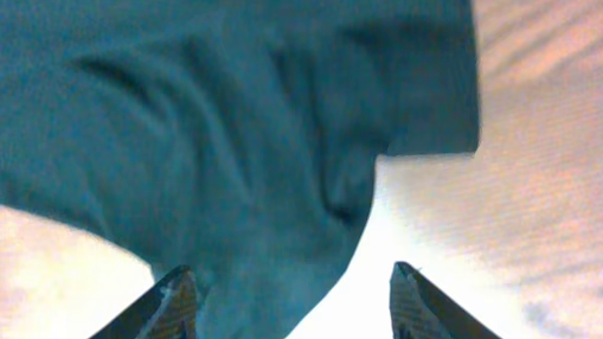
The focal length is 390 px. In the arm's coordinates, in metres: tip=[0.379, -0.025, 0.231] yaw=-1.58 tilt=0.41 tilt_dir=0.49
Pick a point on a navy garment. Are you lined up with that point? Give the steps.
Navy garment: at (168, 106)
Where the gripper would land: (348, 176)
Error right in the picture ≈ -0.168 m
Error up in the picture ≈ 0.059 m
Picture right, in the arm's axes = (cos(yaw), sin(yaw)) = (cos(-1.58), sin(-1.58)) = (-0.009, -1.000)
Picture up, in the arm's axes = (-sin(yaw), cos(yaw)) = (1.000, -0.009)
Move = error right × picture right + error up × picture up = -0.168 × (-0.009, -1.000) + 0.059 × (1.000, -0.009) = (0.061, 0.167) m
New position = tip + move = (0.379, -0.025) + (0.061, 0.167) = (0.440, 0.142) m
Length of the move = √(0.061² + 0.167²) = 0.178 m
Lined up (within 0.02 m)? 0.178 ≥ 0.02, so no
